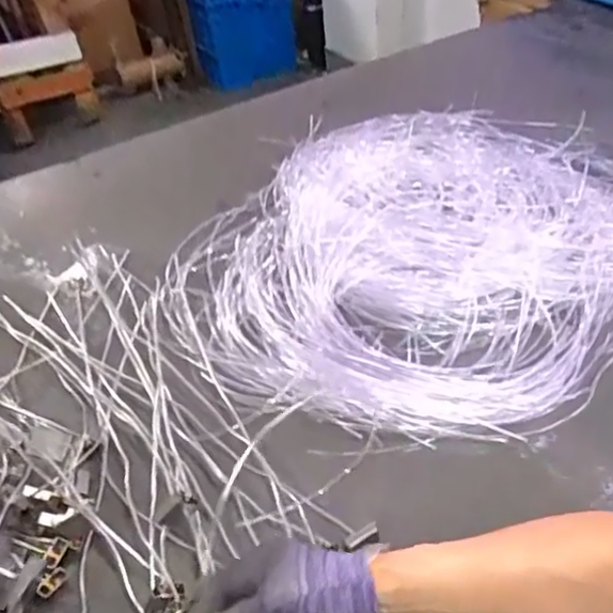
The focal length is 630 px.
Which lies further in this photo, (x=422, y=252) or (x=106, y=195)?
(x=106, y=195)

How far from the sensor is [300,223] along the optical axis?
2.854ft

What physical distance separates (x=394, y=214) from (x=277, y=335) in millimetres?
221

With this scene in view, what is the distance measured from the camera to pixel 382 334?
0.768 meters

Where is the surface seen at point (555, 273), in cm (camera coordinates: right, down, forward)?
(30.6, -3.7, 75.4)

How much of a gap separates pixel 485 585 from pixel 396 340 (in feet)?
1.325

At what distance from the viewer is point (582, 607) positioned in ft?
1.210

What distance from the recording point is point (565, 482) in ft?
2.071

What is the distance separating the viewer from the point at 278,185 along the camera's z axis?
953mm

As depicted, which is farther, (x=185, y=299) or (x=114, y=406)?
(x=185, y=299)

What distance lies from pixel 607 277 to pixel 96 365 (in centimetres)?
61.3

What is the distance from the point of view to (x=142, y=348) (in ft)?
2.496

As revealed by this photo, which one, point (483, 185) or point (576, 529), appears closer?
point (576, 529)

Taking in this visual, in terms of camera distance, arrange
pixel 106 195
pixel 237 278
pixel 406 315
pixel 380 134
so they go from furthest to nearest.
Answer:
pixel 106 195 > pixel 380 134 > pixel 237 278 > pixel 406 315

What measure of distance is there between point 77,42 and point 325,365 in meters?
2.366

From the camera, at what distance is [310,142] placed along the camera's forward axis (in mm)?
1008

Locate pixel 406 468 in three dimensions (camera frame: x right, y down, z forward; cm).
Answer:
(11.1, 17.8, 66.0)

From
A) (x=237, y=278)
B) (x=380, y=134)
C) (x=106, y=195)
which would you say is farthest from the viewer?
(x=106, y=195)

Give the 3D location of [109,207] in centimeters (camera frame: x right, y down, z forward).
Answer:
(-29.9, -13.6, 114.1)

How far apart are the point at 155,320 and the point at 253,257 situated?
0.146 metres

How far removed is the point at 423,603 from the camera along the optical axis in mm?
396

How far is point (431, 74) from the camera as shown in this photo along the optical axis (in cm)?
144.3

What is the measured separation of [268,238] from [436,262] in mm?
226
